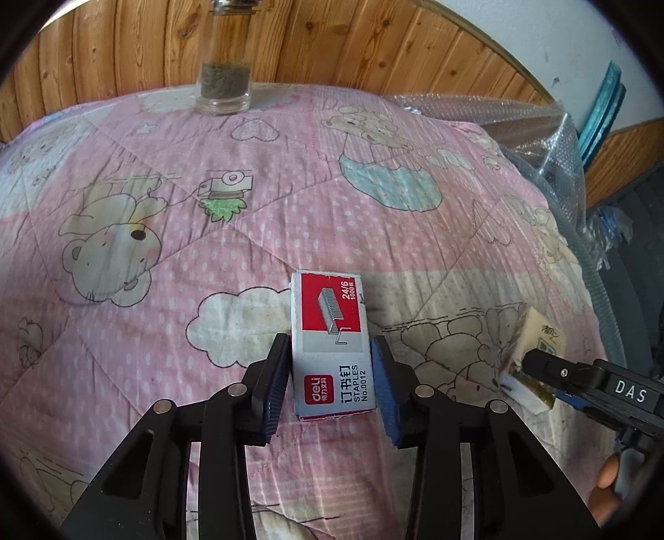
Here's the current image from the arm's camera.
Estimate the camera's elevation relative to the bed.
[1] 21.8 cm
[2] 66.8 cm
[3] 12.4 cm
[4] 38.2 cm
[3]

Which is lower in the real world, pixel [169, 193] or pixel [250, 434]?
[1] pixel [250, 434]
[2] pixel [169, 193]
[2]

